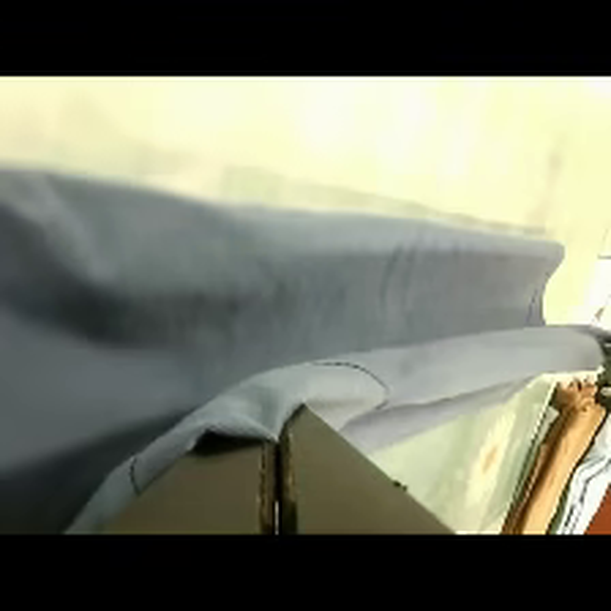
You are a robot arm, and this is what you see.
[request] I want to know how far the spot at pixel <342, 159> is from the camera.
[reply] Its depth is about 32.4 centimeters.
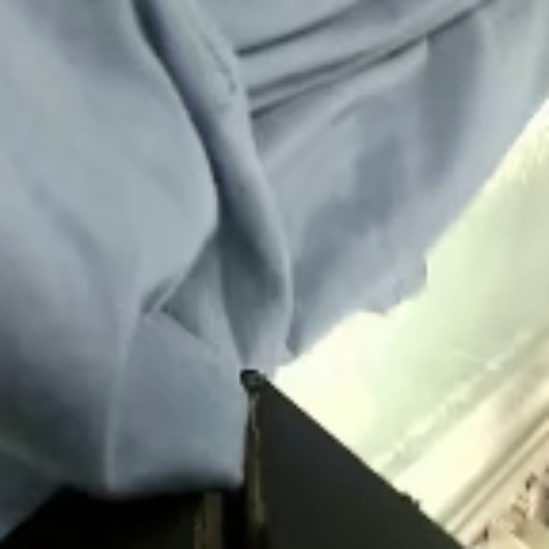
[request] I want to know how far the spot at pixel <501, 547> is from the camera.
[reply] Its depth is about 47.7 centimeters.
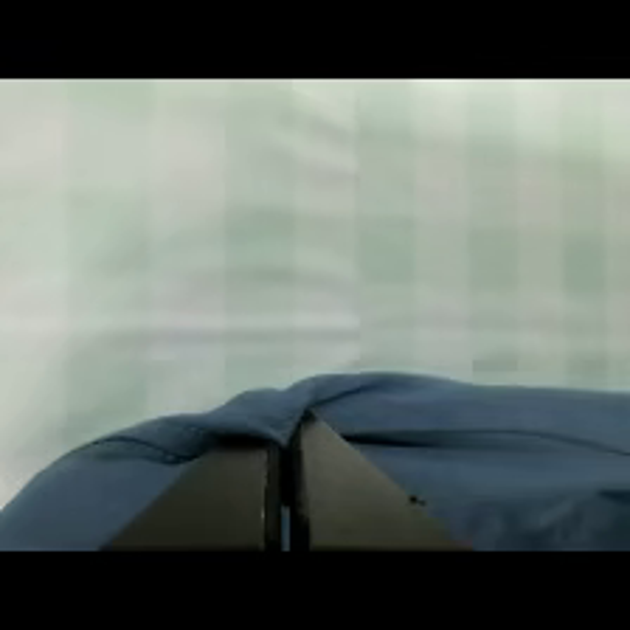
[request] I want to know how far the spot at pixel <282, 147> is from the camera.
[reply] Its depth is about 36.4 centimeters.
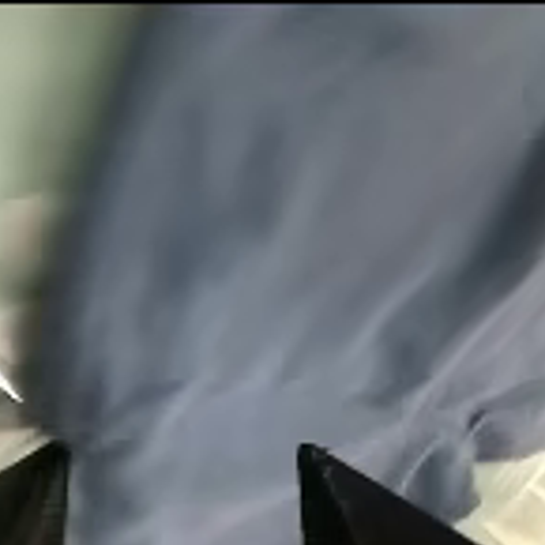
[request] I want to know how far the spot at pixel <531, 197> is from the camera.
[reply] Its depth is about 25.2 centimeters.
